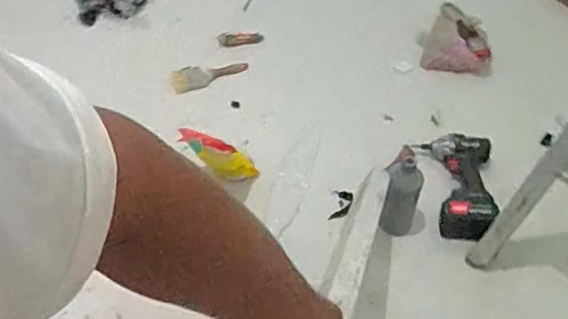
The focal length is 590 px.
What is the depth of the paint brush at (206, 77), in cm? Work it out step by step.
Opposite edges: (170, 83), (248, 64)
Real size across the line of sight ≈ 20.8 cm
Size in the image = √((248 - 170)² + (83 - 64)²) = 80 px
Depth = focal length × real size / size in the image = 590 × 20.8 / 80 = 153.4 cm
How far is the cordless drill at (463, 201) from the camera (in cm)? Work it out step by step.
Opposite edges: (446, 134), (478, 240)
Real size across the line of sight ≈ 24.1 cm
Size in the image = √((478 - 446)² + (240 - 134)²) = 111 px
Depth = focal length × real size / size in the image = 590 × 24.1 / 111 = 128.1 cm
